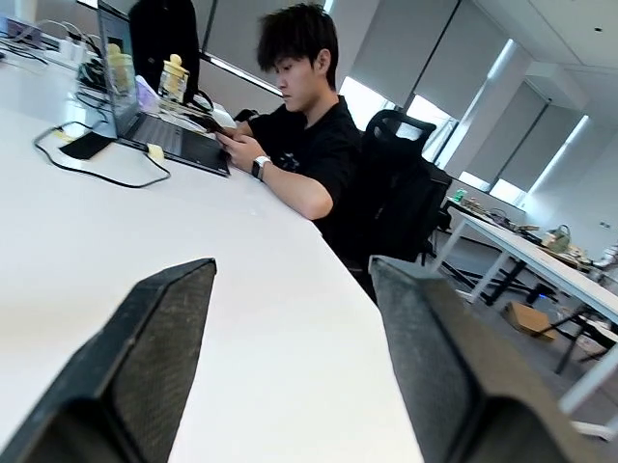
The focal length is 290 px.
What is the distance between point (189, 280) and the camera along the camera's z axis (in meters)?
0.078

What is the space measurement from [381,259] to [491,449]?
0.170ft

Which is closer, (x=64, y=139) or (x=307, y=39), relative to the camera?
(x=64, y=139)

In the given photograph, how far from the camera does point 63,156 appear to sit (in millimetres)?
392

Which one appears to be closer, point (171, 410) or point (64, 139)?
point (171, 410)

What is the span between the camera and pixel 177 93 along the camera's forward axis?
3.006ft

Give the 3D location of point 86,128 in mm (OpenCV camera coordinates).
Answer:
(-362, -202, 495)

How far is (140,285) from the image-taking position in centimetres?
7.4

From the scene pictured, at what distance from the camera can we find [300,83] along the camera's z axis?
80.7cm

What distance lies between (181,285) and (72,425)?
3.3cm

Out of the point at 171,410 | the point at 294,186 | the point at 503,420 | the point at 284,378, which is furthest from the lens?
the point at 294,186

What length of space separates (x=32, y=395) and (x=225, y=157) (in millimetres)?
618

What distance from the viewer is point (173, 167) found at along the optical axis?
19.97 inches

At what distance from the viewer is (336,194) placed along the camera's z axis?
0.667 metres

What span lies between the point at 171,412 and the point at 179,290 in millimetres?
29

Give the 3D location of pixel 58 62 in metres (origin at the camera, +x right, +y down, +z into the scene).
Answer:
(-0.651, -0.500, 0.775)

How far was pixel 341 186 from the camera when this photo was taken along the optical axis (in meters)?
0.690

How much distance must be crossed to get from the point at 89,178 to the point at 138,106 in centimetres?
43.2

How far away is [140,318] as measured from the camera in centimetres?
6.1

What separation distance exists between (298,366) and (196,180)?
369 millimetres

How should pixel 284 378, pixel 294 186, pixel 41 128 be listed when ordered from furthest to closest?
pixel 294 186 → pixel 41 128 → pixel 284 378

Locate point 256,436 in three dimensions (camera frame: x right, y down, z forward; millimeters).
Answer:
(-30, 126, 197)
